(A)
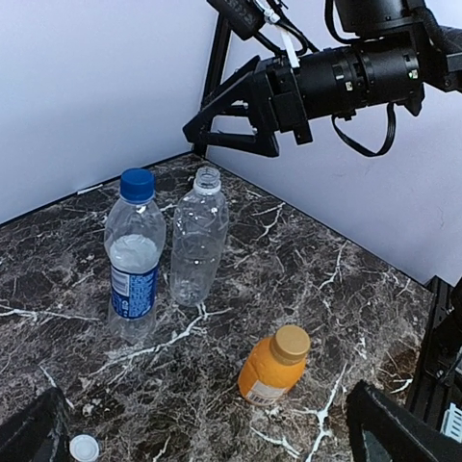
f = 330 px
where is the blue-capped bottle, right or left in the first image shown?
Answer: Left.
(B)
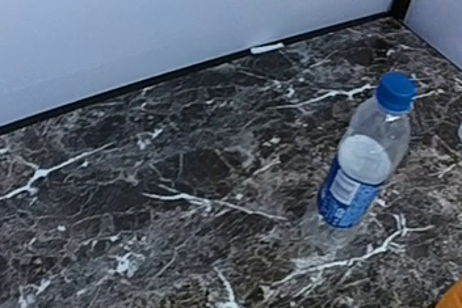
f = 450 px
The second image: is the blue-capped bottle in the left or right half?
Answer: Right.
